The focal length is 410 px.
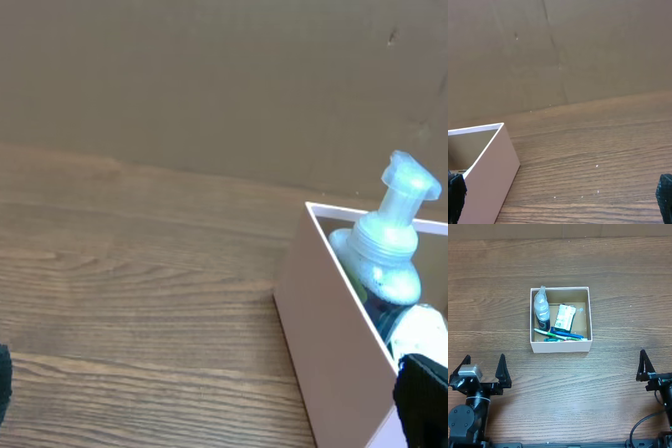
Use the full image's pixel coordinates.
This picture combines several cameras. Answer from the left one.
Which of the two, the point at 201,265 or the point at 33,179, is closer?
the point at 201,265

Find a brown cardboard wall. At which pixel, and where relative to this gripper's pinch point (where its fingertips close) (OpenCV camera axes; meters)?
(174, 75), offset (-0.059, -0.231, 0.439)

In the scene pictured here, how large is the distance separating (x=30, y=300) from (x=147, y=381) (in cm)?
12.1

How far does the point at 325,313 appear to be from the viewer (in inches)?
11.14

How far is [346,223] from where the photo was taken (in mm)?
355

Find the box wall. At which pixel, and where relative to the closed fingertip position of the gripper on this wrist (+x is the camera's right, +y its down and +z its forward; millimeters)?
(331, 336), offset (77, 40, 174)

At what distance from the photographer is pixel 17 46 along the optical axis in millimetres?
498

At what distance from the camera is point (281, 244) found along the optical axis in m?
0.484

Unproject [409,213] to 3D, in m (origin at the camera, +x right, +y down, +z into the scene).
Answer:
(0.121, -0.007, 0.272)

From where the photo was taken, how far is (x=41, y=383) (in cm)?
26.1

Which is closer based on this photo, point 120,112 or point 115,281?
point 115,281

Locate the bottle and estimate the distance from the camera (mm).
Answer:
(387, 243), 274 mm

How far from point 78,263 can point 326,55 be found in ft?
1.344

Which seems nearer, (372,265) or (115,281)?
(372,265)

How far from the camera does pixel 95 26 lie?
1.620 ft

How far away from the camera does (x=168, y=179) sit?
0.572 meters

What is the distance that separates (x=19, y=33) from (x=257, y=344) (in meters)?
0.467

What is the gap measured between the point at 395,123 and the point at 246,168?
22.5 centimetres

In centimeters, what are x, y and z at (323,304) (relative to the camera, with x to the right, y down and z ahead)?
(6.9, 5.6, 28.7)

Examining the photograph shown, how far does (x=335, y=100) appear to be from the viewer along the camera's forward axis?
57.2 centimetres
